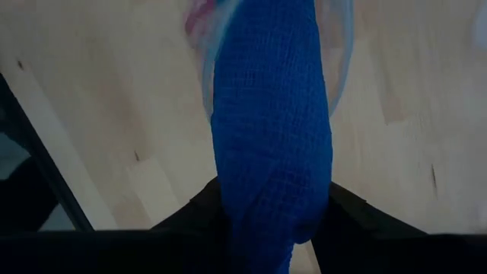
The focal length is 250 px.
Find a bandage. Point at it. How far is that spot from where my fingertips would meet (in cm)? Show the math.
Where the fingertips would meet: pixel (270, 180), depth ~ 10.9 cm
Bandage: pixel (275, 130), depth ~ 6.7 cm
Forward = object depth - fingertip depth = 6.7 - 10.9 = -4.2 cm
Right of the fingertips ~ -0.3 cm
Down from the fingertips ~ -2.1 cm
Total distance = sqrt(forward**2 + right**2 + down**2) = sqrt((-4.2)**2 + (-0.3)**2 + (-2.1)**2) = 4.7 cm
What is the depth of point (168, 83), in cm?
26.4
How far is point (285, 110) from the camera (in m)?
0.07
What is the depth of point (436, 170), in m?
0.29
